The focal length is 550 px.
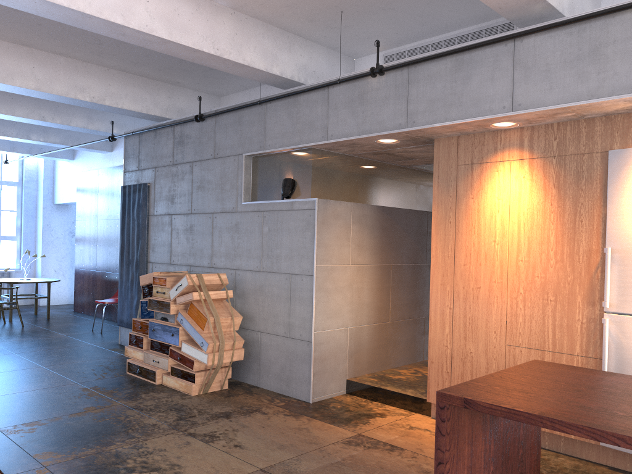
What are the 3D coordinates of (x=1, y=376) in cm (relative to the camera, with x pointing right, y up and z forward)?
(-399, -151, 645)

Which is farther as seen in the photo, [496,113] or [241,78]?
[241,78]

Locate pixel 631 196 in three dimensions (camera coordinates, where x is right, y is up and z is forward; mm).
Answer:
(2170, 389, 4057)

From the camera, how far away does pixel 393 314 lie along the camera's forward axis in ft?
22.0

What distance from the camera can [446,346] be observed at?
5.18 m

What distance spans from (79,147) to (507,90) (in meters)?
9.26

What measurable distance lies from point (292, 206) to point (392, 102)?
5.31ft

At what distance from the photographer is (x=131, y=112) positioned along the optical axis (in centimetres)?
775

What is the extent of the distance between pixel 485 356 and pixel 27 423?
412 centimetres

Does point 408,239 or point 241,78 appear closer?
point 408,239

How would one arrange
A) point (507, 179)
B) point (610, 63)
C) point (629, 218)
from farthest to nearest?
point (507, 179) → point (629, 218) → point (610, 63)

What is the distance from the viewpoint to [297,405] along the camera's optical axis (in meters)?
5.63

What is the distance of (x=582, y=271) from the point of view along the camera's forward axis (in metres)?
4.34

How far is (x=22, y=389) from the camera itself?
19.5 ft

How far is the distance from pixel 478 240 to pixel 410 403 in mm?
1818

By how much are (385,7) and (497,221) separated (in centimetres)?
235

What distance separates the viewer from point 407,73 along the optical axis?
494cm

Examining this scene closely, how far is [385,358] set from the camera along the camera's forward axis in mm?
6625

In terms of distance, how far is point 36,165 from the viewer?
532 inches

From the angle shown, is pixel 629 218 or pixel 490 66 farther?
pixel 490 66

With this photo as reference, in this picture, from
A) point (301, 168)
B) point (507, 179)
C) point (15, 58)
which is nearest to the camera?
point (507, 179)

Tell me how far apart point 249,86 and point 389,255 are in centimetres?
344

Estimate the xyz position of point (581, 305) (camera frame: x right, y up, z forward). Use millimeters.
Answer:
(1927, -452, 4343)
